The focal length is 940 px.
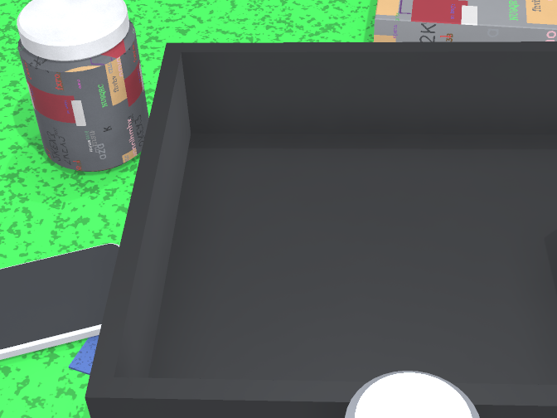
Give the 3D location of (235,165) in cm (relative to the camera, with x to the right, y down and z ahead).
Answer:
(-3.1, -3.1, 67.4)

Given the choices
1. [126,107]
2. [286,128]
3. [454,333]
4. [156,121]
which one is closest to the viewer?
[454,333]

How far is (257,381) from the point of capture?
0.448m

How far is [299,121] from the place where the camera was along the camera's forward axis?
27.16 inches

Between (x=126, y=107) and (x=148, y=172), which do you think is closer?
(x=148, y=172)

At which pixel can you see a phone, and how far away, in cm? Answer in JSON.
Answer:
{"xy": [5, 312], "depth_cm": 57.2}

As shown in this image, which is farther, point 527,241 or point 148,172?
point 527,241

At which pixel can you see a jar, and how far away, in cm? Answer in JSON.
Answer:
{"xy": [84, 81], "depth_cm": 62.0}

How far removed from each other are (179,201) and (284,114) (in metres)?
0.104

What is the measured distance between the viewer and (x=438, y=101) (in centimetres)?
67.2

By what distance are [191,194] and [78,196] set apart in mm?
81

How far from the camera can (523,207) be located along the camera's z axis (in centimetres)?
63.3

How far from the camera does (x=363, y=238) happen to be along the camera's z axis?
0.617 meters

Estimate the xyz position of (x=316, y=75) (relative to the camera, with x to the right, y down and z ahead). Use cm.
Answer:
(2.6, -9.4, 66.1)

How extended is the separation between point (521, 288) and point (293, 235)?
14.9cm

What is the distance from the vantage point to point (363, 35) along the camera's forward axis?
79.9cm

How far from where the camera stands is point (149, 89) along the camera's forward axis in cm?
75.2

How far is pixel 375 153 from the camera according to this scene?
26.72 inches

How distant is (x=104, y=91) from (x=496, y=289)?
0.942ft
